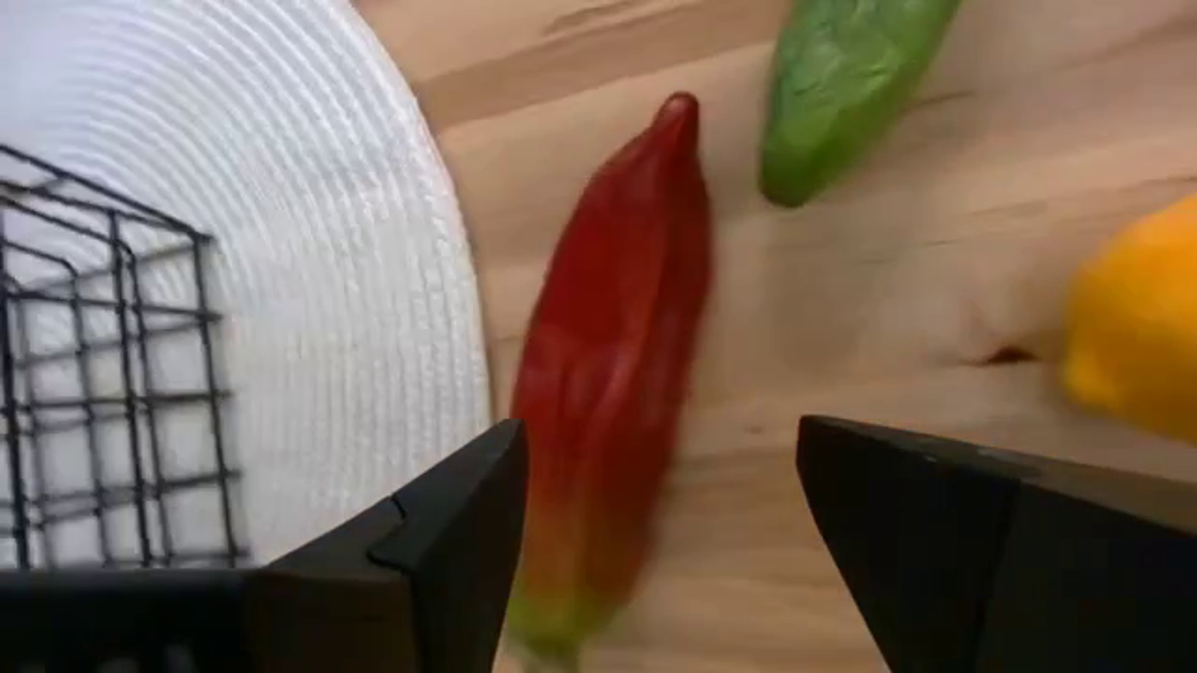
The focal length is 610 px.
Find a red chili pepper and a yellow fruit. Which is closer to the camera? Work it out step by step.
Red chili pepper: at (608, 374), depth ≈ 14.3 cm
Yellow fruit: at (1141, 320), depth ≈ 10.5 cm
Comparison: 10.5 < 14.3
Answer: yellow fruit
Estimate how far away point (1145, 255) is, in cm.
11.0
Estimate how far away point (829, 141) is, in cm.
12.0
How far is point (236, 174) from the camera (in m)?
0.21
